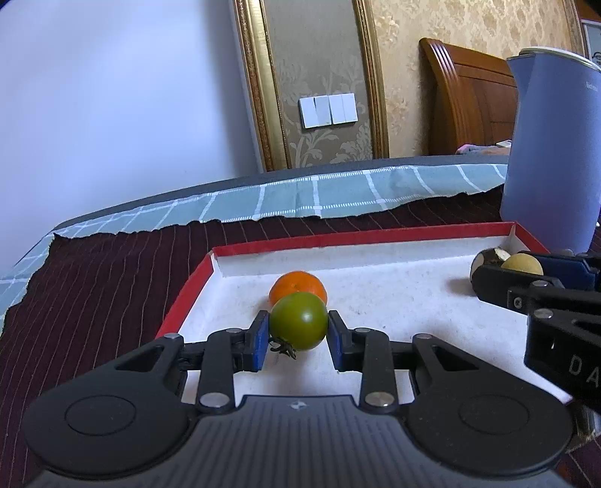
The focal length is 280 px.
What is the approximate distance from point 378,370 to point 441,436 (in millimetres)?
32

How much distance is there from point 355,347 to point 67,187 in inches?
38.96

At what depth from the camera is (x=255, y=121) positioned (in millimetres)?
695

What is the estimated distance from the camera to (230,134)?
0.782 m

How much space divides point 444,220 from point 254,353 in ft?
0.965

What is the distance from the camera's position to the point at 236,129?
0.780 m

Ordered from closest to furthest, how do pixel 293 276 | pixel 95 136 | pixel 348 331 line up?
pixel 348 331
pixel 293 276
pixel 95 136

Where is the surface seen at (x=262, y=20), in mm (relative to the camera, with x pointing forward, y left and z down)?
(555, 92, -603)

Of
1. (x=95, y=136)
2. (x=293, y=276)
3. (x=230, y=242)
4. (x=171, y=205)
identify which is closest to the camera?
(x=293, y=276)

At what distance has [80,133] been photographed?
2.034 feet

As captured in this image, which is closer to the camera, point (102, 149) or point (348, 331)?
point (348, 331)

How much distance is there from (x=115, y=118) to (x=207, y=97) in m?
0.292

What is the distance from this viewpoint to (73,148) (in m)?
0.630

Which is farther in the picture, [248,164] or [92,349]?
[248,164]

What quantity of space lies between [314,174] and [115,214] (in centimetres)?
44.4

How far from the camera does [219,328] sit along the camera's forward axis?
0.712ft

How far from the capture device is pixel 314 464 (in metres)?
0.040

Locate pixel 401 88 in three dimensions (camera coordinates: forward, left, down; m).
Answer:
(0.814, -0.361, -0.561)

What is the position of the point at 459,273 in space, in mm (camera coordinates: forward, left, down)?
(226, -148, 22)

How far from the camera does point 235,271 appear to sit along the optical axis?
26.8cm

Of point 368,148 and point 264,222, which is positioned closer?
point 264,222

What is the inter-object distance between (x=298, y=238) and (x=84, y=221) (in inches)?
24.55

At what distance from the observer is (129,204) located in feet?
1.896
